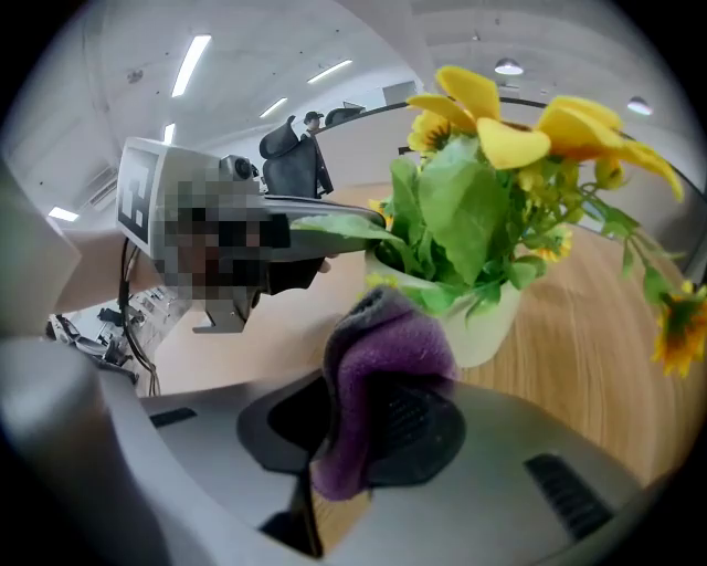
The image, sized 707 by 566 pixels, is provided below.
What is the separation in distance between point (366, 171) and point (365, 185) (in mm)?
51

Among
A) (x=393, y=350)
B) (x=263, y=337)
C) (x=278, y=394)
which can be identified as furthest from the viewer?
(x=263, y=337)

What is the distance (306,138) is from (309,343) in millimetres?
887

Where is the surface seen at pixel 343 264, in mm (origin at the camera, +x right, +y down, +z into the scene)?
(-16, -22, 250)

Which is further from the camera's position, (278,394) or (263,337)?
(263,337)

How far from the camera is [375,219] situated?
0.123 metres

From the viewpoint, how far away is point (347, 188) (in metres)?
0.598

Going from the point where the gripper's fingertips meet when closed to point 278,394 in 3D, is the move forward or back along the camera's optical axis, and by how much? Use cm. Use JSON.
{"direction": "back", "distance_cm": 5.9}

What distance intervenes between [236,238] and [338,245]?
71 millimetres

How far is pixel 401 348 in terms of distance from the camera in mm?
68

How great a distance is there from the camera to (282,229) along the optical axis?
0.103 m

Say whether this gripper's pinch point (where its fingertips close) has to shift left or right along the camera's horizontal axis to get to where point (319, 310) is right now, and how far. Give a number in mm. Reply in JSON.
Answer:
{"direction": "left", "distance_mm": 34}

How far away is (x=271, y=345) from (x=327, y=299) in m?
0.090

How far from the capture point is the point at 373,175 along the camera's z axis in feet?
1.814

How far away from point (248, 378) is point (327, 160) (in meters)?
0.737

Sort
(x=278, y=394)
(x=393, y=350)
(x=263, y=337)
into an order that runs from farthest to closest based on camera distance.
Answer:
(x=263, y=337)
(x=393, y=350)
(x=278, y=394)

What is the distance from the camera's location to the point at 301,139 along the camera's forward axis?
0.653 meters

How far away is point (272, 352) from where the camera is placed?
172 mm

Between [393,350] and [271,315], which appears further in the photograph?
[271,315]

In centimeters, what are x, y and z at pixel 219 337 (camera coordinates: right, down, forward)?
(-20.5, 9.0, 20.6)

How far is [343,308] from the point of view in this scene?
19.2 cm

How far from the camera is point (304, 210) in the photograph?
0.349 ft

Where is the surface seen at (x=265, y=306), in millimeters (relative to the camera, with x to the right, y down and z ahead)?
(-130, 41, 227)

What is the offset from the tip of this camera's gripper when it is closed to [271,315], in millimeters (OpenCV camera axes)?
(-106, -2, 106)

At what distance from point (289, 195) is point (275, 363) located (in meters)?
0.942

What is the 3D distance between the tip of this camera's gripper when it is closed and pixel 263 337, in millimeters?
137

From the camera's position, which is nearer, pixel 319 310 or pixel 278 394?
pixel 278 394
